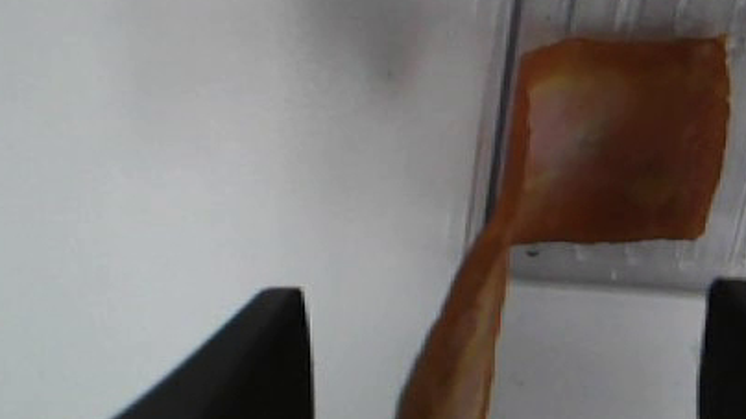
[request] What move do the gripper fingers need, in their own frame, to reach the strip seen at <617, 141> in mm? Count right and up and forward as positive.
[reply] [23, 4, 61]
